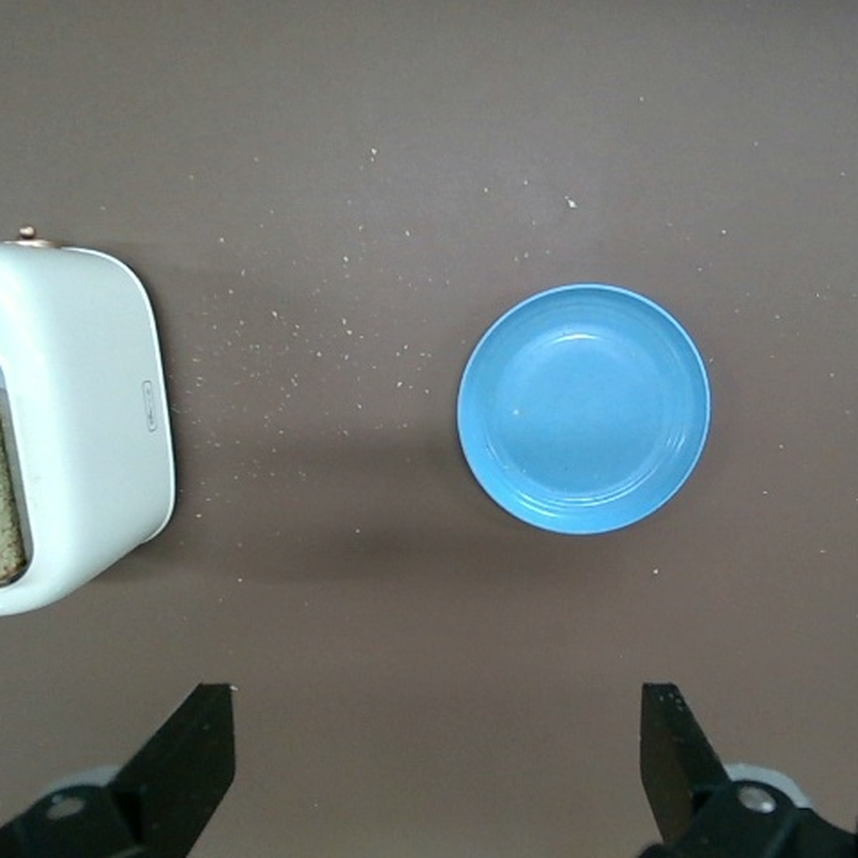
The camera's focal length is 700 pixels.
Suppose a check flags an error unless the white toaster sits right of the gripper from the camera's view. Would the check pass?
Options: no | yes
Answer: no
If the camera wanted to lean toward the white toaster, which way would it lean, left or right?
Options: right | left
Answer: left
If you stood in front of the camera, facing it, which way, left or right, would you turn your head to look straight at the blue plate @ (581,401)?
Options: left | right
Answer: left
